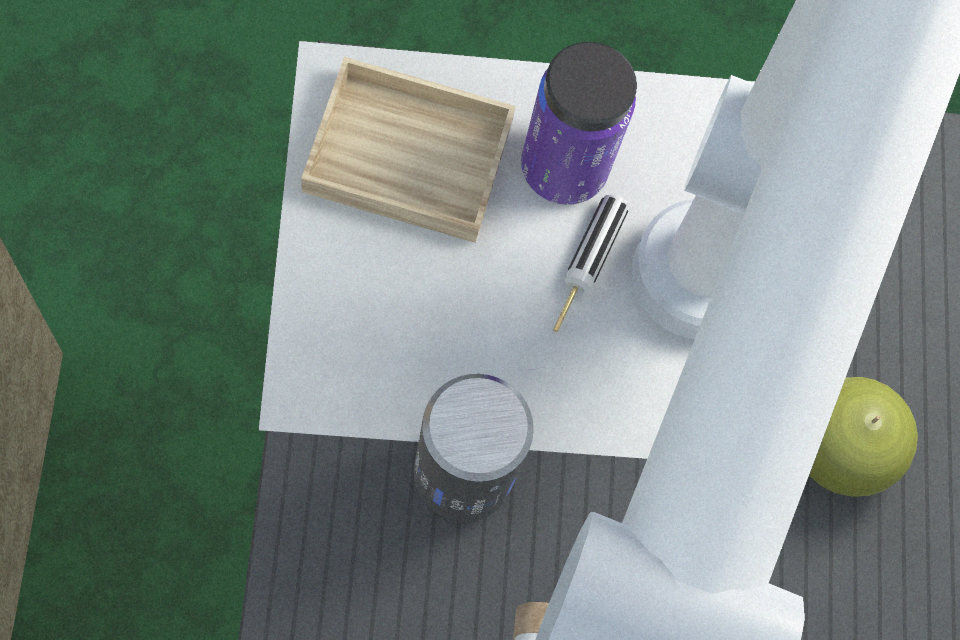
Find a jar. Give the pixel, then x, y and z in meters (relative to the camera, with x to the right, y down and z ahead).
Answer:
(578,122), at (0.062, -0.125, 0.978)

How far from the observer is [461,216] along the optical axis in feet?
3.552

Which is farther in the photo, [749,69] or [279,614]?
[749,69]

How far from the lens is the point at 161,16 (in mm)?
2099

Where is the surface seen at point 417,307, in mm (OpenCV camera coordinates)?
(-43, -9, 1061)

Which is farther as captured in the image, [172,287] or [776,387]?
[172,287]

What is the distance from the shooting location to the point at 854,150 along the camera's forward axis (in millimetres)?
544

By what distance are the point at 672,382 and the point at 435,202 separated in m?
0.207

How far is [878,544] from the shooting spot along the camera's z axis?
3.390 feet

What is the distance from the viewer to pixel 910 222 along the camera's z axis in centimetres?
111.5

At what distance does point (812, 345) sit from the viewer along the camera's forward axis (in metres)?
0.532

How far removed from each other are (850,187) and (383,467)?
0.537 meters

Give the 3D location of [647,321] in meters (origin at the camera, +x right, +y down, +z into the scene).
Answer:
(0.116, 0.001, 1.072)

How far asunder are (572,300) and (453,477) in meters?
0.203

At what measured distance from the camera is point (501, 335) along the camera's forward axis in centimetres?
105.9

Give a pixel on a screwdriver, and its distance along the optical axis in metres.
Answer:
[594, 248], 1.065 metres

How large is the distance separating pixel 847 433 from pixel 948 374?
0.137 metres

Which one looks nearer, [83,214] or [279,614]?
[279,614]

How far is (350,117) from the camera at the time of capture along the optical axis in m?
1.101
